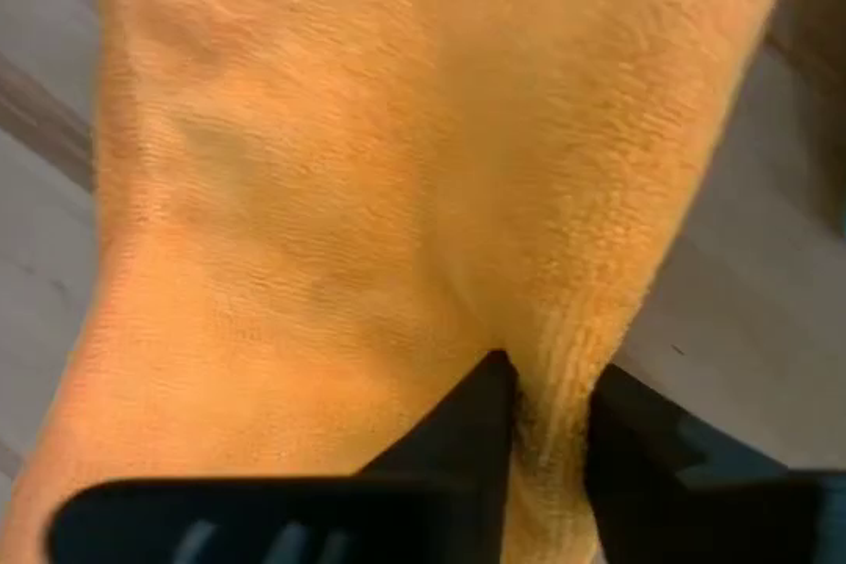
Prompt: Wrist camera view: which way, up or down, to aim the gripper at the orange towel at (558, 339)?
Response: Up

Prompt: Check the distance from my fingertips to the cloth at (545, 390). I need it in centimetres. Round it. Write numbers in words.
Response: Two centimetres

